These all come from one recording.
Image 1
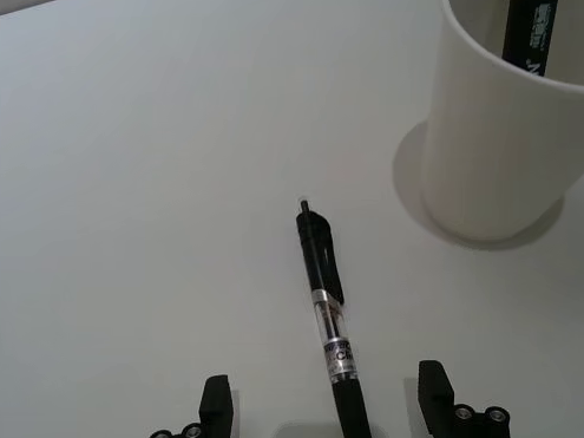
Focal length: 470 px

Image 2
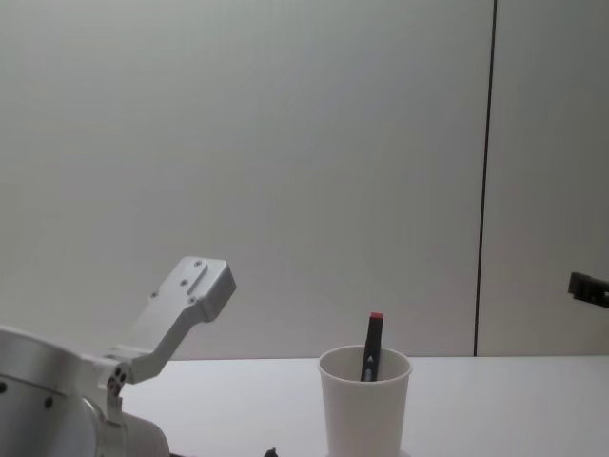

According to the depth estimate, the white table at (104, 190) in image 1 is 26.6cm from the camera.
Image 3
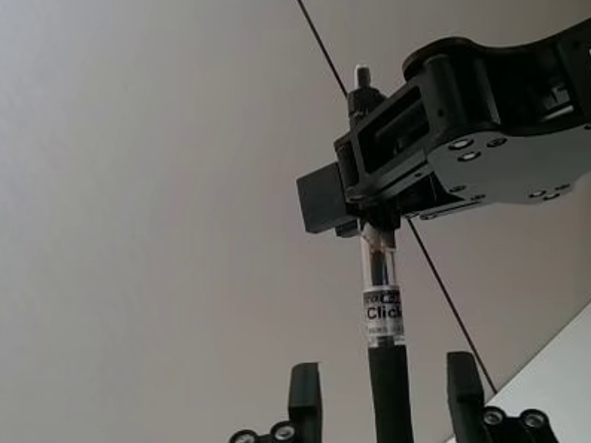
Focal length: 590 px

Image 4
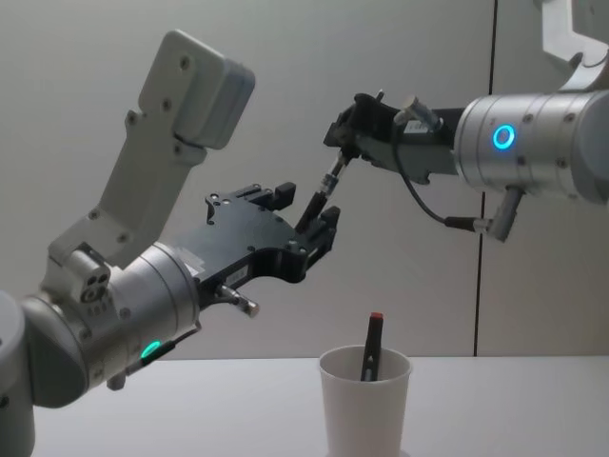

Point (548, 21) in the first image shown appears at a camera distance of 16.9cm.
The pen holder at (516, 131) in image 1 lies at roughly 15.4cm from the camera.
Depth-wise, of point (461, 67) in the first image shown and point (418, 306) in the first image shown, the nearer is point (461, 67) in the first image shown.
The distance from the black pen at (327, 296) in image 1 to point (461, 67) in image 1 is 11.3cm.
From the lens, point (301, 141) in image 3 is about 55.9cm away.
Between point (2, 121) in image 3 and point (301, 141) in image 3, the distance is 24.6cm.
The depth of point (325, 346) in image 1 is 20.7cm.
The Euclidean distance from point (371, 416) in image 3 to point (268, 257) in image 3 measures 18.4cm.
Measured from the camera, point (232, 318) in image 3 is 52.3cm away.
